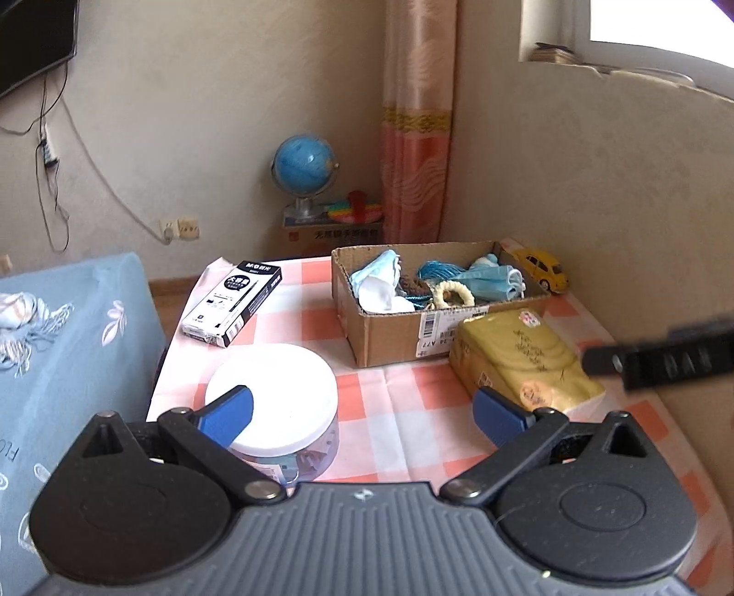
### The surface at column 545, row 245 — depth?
about 53.8 centimetres

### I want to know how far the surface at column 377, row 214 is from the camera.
about 113.1 centimetres

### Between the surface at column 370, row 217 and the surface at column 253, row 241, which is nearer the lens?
the surface at column 370, row 217

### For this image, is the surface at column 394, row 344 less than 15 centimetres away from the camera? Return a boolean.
false

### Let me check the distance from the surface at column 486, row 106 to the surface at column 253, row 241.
about 100.2 centimetres

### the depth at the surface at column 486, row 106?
about 64.2 centimetres

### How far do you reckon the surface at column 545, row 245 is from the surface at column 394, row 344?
about 38.8 centimetres

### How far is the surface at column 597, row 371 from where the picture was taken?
about 15.5 centimetres

